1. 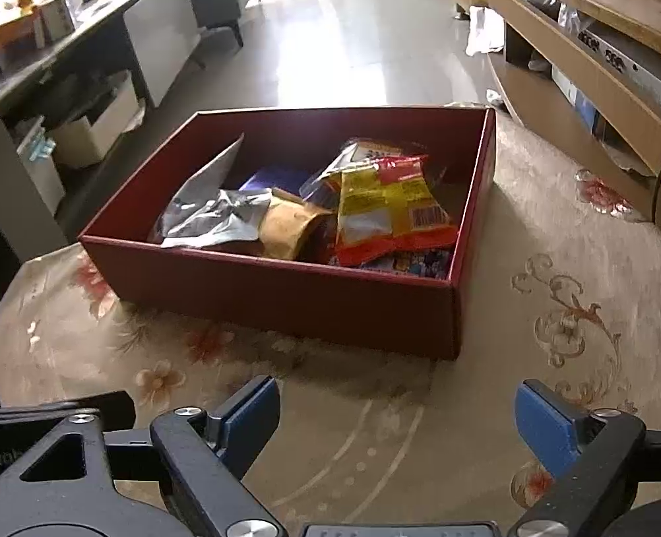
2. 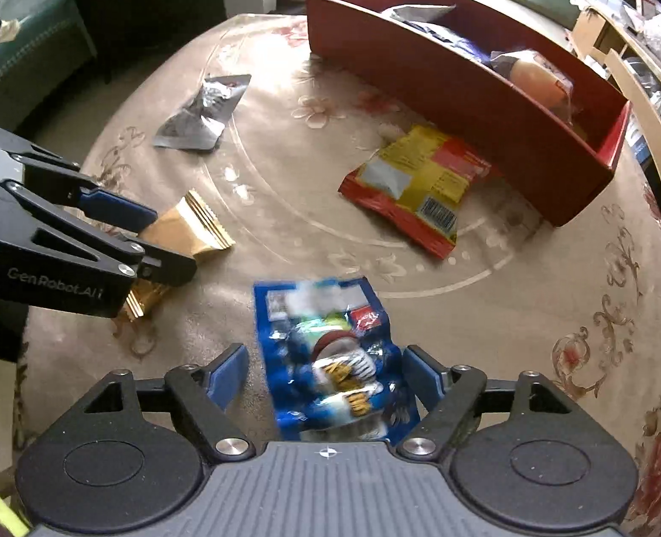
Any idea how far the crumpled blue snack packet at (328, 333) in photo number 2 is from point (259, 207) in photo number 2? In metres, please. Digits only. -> 0.097
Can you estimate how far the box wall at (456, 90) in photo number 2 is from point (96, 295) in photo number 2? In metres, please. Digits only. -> 0.231
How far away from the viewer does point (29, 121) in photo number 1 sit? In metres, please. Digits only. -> 0.771
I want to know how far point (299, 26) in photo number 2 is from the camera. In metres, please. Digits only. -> 0.293
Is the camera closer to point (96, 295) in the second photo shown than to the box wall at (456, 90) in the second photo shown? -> Yes
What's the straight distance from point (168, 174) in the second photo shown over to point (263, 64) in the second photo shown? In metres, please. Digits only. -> 0.150
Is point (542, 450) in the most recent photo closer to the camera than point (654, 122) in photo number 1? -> Yes
